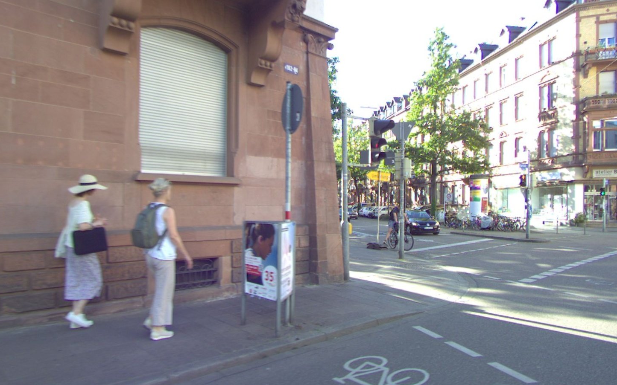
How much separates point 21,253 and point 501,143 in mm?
45307

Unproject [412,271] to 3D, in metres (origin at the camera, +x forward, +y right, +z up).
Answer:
(10.03, 2.38, -1.78)

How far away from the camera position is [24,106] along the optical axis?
15.8 ft

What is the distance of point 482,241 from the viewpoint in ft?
62.5

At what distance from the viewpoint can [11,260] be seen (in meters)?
4.59

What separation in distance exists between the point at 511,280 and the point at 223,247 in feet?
20.4

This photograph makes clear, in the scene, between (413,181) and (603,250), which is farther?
(413,181)

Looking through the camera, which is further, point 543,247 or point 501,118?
point 501,118

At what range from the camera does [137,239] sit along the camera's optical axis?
430cm

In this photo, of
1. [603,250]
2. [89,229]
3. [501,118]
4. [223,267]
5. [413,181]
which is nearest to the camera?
[89,229]

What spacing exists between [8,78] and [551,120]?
40125mm

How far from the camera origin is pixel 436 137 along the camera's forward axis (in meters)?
38.8

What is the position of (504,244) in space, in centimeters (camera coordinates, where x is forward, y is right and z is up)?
(1783, 785, -204)

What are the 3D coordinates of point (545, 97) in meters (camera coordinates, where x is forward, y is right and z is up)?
(38.09, 19.91, 7.70)

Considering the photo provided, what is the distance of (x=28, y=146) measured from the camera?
4812 mm

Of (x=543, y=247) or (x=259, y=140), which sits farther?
(x=543, y=247)

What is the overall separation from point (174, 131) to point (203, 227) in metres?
1.50

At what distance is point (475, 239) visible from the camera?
20.1 m

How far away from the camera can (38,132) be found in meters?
4.89

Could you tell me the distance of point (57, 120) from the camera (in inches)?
199

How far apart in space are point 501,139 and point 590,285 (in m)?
38.2

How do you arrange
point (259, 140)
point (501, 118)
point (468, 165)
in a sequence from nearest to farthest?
point (259, 140) → point (468, 165) → point (501, 118)

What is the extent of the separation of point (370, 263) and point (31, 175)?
818 cm
